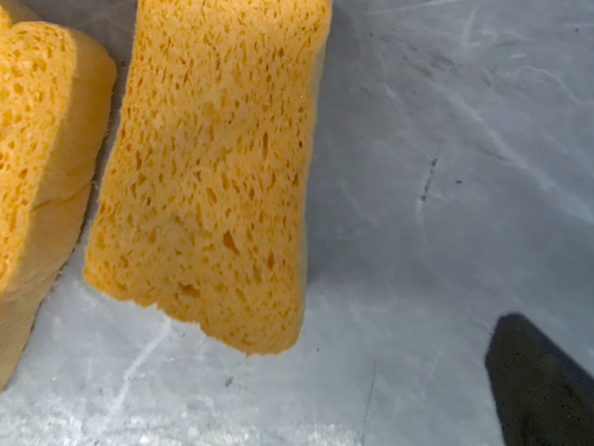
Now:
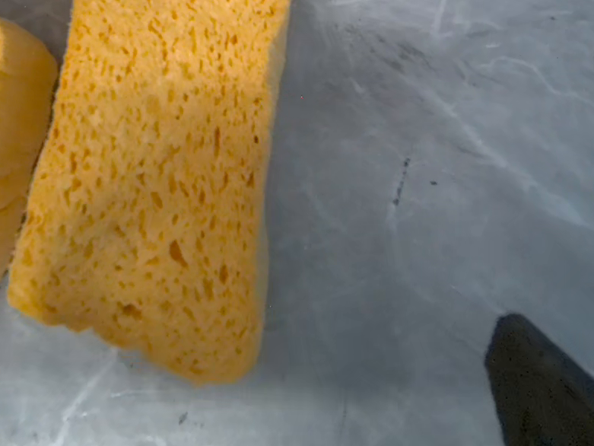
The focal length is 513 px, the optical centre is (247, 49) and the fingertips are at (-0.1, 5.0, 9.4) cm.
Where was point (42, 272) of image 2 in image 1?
[113, 255]
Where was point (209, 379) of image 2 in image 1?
[257, 351]
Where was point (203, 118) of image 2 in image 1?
[253, 123]
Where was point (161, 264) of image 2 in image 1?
[216, 250]
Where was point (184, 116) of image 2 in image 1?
[236, 120]
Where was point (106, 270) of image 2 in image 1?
[168, 254]
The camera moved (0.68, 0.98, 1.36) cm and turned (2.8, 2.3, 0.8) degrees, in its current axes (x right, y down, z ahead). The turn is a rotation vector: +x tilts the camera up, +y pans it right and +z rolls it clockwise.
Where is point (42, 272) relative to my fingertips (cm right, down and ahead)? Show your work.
Same point in image 1: (113, 255)
Lens distortion: small
Corrected for the turn = (113, 255) rotated by (-2.8, -2.3, -0.8) degrees = (91, 289)
Disparity in x = 91 - 42 = 49 px
Pixels from centre = 91 - 247 = -156 px
Depth = (focal length * move right - pixels from centre * move ahead) / disparity = (513 * 0.68 - (-156) * 1.36) / 49 = (348.84 - (-212.16)) / 49 = 561 / 49 = 11.4 cm
Right of the camera ~ -4.6 cm
Down from the camera ~ 4.7 cm
From the fingertips = (right, down, depth) - fingertips = (-4.6, 4.7, 11.4) - (-0.1, 5.0, 9.4) = (-4.5, -0.3, 2.0) cm
If I closed now, would that point be between the fingertips? no
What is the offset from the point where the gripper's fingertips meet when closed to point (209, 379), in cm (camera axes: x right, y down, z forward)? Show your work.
Same point in image 1: (257, 351)
Lens distortion: small
Corrected for the turn = (257, 351) rotated by (-2.8, -2.3, -0.8) degrees = (241, 386)
Disparity in x = 241 - 209 = 32 px
Pixels from centre = 241 - 247 = -6 px
Depth = (focal length * move right - pixels from centre * move ahead) / disparity = (513 * 0.68 - (-6) * 1.36) / 32 = (348.84 - (-8.16)) / 32 = 357 / 32 = 11.2 cm
Right of the camera ~ -0.8 cm
Down from the camera ~ 6.8 cm
From the fingertips = (right, down, depth) - fingertips = (-0.8, 6.8, 11.2) - (-0.1, 5.0, 9.4) = (-0.7, 1.8, 1.8) cm
If I closed now, would that point be between the fingertips? no
